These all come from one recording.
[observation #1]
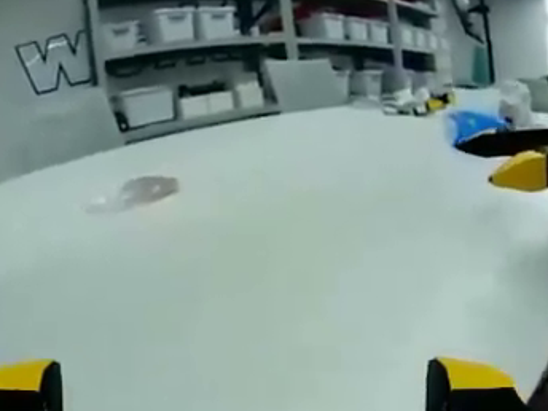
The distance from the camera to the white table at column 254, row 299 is 9in.
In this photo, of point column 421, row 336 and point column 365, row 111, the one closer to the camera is point column 421, row 336.
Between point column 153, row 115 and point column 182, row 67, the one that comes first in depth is point column 153, row 115.
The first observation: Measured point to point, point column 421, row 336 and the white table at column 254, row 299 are 4in apart.
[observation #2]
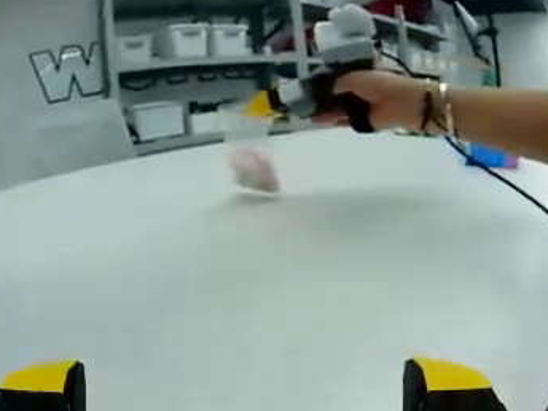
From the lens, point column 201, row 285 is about 10in away.
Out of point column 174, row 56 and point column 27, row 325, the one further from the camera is point column 174, row 56.
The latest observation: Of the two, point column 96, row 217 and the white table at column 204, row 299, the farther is point column 96, row 217.
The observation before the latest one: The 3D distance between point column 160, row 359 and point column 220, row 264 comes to 4in.
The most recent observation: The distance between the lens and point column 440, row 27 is 161in.
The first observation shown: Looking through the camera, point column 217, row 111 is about 107in away.
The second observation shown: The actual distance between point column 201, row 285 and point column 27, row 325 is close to 6in.
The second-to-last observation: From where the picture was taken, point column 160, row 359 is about 7in away.
